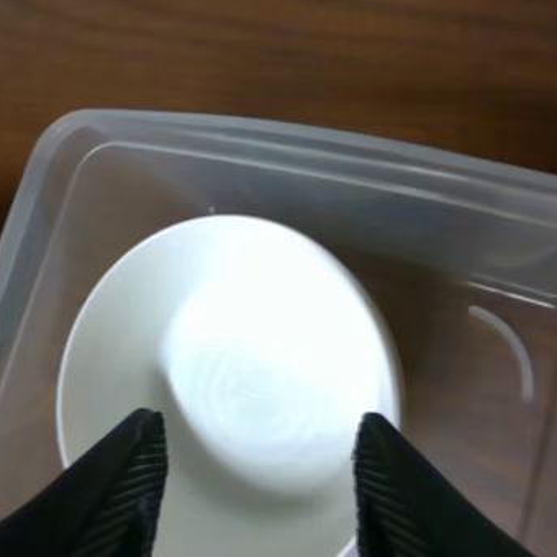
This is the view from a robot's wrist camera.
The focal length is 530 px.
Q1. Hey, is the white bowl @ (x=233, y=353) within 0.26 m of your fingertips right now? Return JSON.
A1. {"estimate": true}

